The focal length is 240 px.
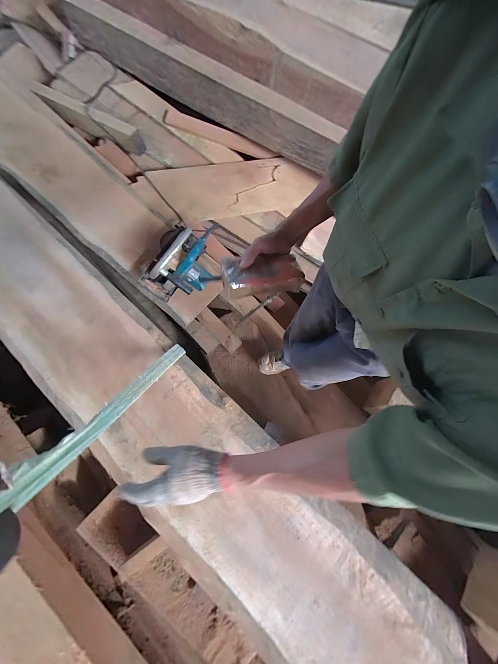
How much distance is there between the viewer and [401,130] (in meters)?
0.215

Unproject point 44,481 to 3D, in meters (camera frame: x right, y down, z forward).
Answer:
(-0.454, 0.332, 0.540)

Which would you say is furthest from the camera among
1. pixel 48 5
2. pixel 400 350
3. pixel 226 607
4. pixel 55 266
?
pixel 48 5

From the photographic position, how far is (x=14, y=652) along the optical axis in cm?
64.0

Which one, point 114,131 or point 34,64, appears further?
point 34,64

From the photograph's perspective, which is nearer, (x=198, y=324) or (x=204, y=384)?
(x=204, y=384)

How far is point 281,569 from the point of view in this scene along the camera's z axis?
75.0 cm

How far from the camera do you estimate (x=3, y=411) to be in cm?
105.7

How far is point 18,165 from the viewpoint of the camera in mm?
1273

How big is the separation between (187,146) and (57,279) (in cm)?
112.4

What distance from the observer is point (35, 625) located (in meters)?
0.648

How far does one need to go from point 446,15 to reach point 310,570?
111.7cm

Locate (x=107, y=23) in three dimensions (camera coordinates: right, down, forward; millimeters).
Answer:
(-802, -1745, 1373)

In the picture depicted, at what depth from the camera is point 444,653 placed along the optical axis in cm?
68.7

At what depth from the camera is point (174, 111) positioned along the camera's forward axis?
1.543 meters

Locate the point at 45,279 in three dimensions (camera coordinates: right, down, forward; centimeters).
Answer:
(-89.8, -23.3, 107.0)

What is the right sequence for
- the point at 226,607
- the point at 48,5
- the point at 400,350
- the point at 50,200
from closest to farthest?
the point at 400,350 → the point at 226,607 → the point at 50,200 → the point at 48,5

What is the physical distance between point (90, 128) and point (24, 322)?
129.1 cm

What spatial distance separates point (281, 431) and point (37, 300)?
3.992 feet

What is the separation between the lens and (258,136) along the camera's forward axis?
148.0 cm

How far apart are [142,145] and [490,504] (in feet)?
6.403

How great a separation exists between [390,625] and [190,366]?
3.306ft

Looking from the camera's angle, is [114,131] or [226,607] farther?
[114,131]
